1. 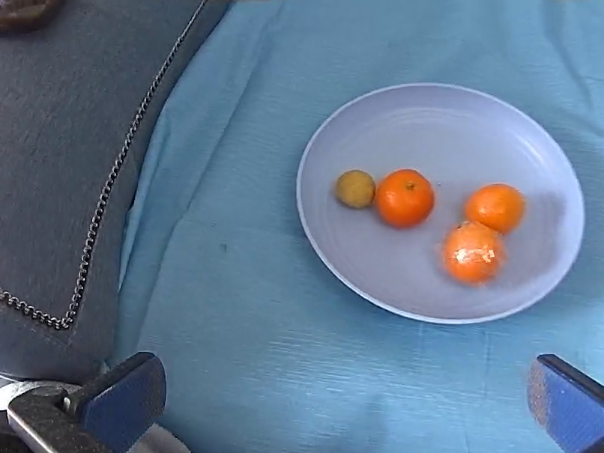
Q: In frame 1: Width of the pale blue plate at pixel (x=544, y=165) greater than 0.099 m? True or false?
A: True
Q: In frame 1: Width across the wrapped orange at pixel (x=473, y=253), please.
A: Approximately 0.038 m
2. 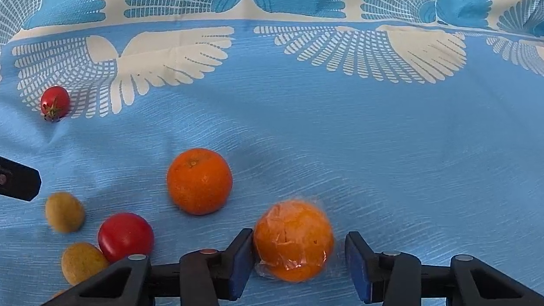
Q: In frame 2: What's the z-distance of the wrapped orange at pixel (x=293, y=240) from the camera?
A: Approximately 0.123 m
